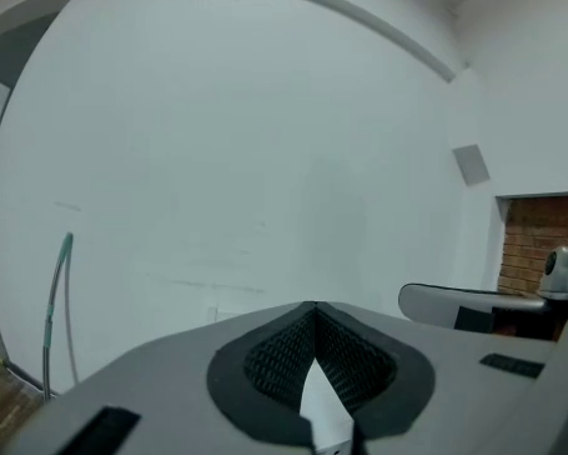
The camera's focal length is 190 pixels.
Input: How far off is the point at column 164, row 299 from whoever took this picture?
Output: 19.8 in
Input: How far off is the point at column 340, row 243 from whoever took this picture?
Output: 22.9 in
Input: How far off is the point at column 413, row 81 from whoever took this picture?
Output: 23.4 in
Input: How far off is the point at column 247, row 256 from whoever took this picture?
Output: 21.1 in
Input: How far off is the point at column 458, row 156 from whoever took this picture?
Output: 26.2 in
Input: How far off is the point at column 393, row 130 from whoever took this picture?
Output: 23.1 in
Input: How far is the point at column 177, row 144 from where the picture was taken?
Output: 18.6 in
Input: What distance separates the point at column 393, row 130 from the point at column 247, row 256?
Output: 27.1 in
